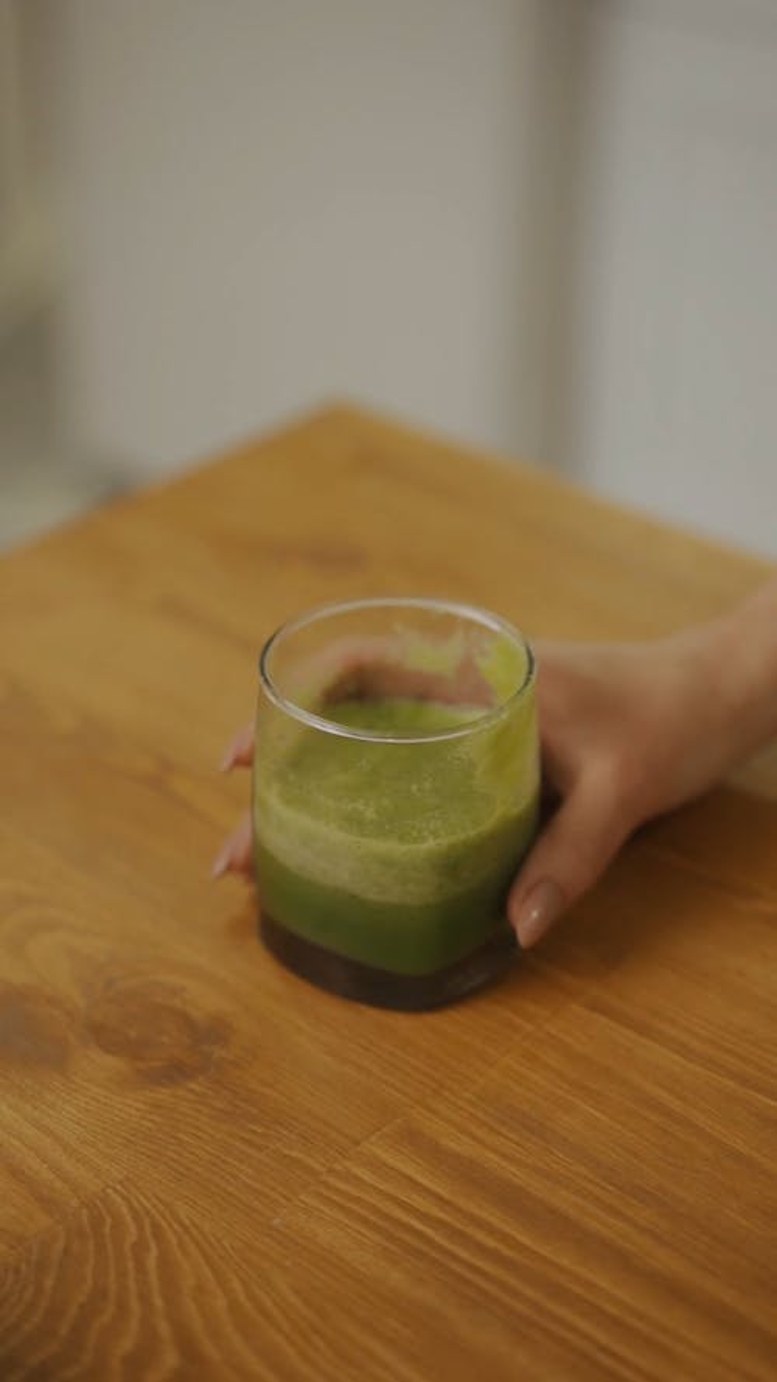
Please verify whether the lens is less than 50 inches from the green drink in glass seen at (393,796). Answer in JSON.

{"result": true}

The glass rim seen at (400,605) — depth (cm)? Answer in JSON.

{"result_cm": 80.8}

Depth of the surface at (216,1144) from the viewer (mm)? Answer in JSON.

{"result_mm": 703}

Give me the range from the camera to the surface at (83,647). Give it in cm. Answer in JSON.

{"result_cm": 92.4}

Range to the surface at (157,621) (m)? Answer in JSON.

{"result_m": 0.938}

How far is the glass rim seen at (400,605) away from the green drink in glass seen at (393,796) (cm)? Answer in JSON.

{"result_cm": 9.3}

